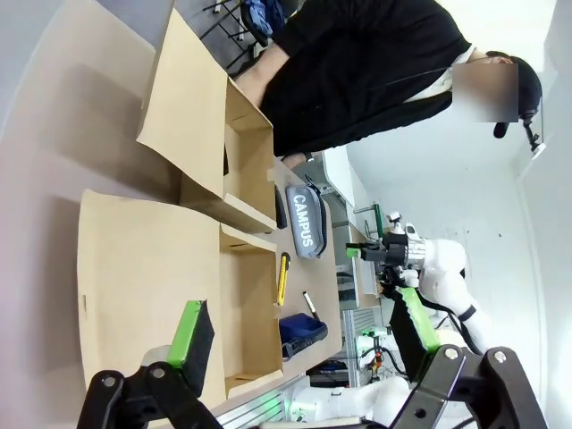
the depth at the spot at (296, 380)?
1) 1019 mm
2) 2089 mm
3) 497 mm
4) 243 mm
1
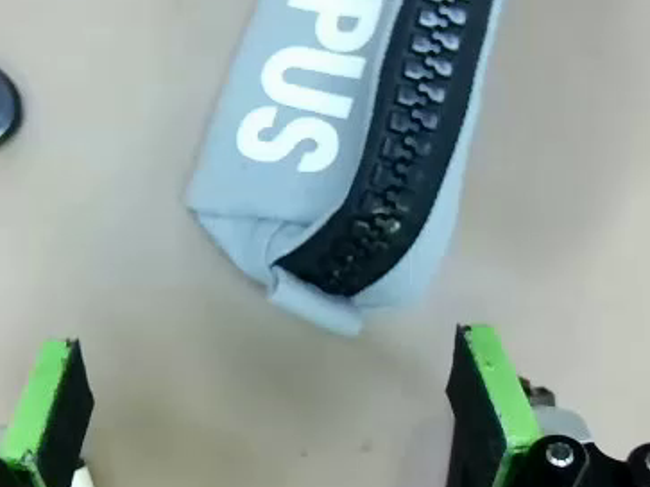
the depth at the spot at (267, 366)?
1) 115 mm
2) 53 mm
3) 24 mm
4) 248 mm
4
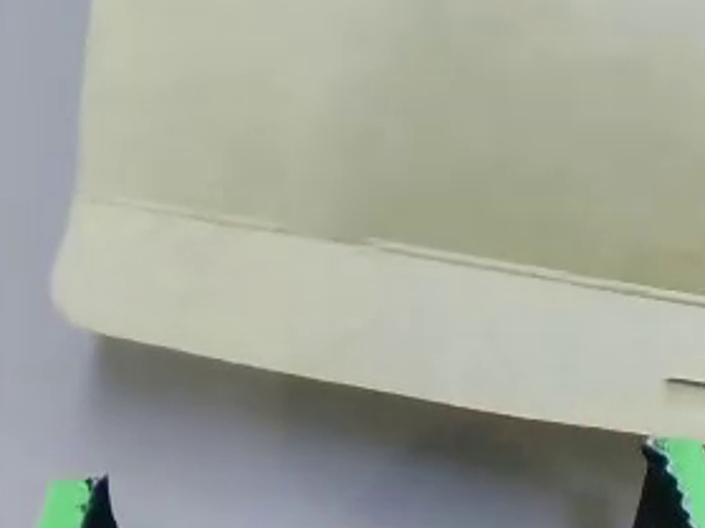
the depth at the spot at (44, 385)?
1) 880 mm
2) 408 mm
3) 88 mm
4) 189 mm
4
